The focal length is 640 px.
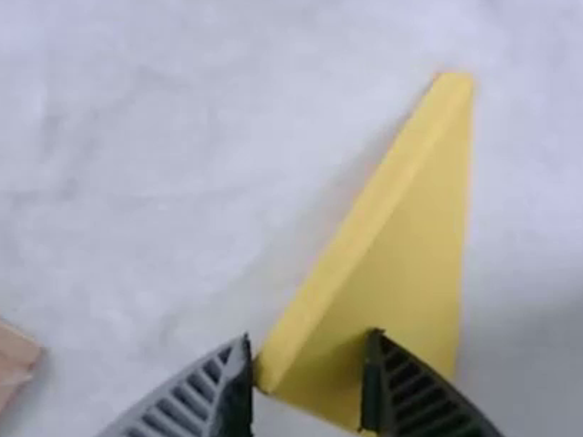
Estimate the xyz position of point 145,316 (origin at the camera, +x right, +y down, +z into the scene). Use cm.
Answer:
(-3.1, 2.1, 13.8)

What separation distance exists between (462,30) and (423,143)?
0.020m

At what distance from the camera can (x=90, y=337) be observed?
142 mm

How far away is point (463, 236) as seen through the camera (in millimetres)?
123

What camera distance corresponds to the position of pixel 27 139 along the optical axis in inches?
4.79

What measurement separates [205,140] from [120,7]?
0.026 m

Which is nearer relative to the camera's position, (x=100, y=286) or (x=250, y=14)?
(x=250, y=14)

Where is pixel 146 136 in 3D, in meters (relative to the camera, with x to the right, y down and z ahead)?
(-0.026, -0.015, 0.120)

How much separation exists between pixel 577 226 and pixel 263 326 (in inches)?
2.60

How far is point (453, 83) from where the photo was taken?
0.111 metres

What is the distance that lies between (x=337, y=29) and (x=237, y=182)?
0.034m

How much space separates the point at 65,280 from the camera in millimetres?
135

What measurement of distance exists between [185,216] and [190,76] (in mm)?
28

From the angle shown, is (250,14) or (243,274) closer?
(250,14)

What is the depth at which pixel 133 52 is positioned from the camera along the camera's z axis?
113 mm

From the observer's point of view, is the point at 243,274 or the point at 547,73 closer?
the point at 547,73

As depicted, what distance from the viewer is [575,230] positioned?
0.122m

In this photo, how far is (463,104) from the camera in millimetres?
112

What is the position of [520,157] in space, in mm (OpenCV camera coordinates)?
(42, -11, 116)

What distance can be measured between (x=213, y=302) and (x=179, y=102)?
4.3 cm

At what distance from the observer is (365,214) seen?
11.8cm
